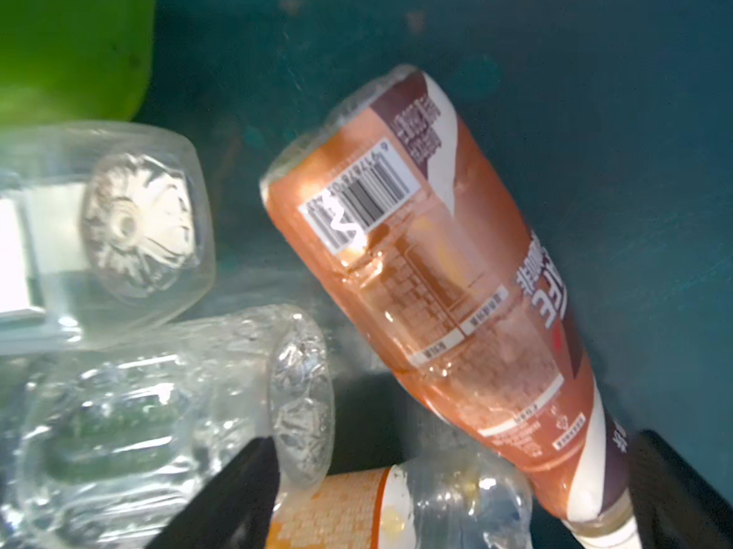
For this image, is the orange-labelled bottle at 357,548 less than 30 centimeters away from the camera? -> yep
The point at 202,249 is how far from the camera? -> 15.9 centimeters
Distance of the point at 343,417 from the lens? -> 18.1 centimeters
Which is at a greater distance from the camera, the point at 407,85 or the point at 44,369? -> the point at 44,369
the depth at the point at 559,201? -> 14.4 centimeters
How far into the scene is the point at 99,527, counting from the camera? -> 13.3 centimeters
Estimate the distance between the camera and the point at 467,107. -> 14.3 centimeters
